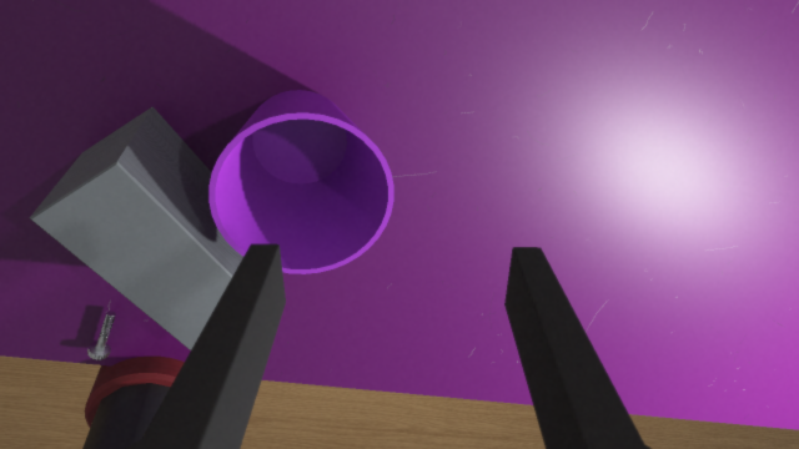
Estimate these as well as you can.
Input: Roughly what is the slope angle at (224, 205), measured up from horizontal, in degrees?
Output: 80
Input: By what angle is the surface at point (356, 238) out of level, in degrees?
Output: 80
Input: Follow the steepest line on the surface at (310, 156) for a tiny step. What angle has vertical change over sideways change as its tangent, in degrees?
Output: 0
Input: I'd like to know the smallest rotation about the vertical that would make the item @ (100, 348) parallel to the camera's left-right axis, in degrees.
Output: 62
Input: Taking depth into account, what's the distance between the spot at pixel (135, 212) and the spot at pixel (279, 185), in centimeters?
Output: 10
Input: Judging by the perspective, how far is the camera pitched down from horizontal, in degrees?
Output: 57
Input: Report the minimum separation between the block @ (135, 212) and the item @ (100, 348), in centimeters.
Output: 7
